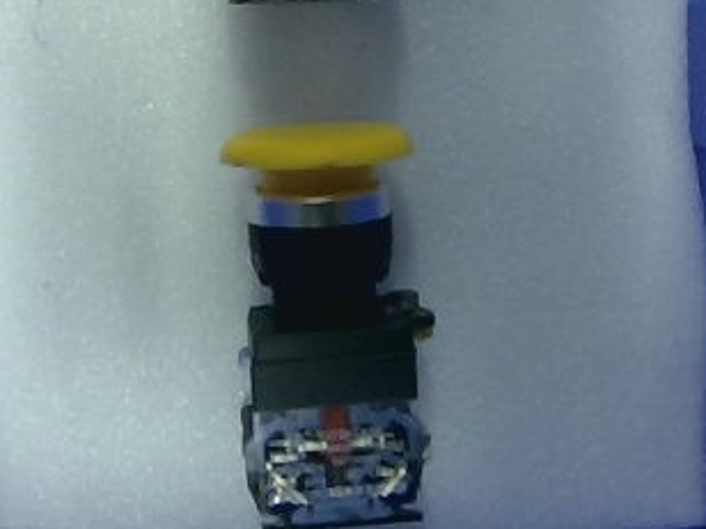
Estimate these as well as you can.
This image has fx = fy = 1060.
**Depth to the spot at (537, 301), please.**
Roughly 24.1 cm.

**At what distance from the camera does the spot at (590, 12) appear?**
Roughly 23.2 cm.

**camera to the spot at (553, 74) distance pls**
Roughly 23.4 cm.

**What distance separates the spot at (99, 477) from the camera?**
Roughly 23.7 cm.

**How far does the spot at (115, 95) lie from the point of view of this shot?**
Roughly 22.6 cm.

